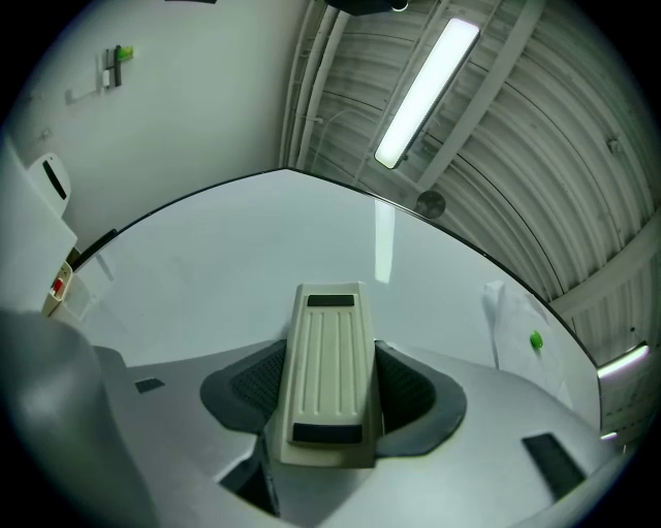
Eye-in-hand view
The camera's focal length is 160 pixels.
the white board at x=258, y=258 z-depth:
7.0 inches.
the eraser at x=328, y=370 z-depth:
3.0 inches.
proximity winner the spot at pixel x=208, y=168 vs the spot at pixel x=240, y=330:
The spot at pixel x=240, y=330.
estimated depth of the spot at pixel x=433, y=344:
4.9 inches.
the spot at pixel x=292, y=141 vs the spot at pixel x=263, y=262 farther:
The spot at pixel x=292, y=141.
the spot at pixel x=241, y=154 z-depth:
54.5 inches.
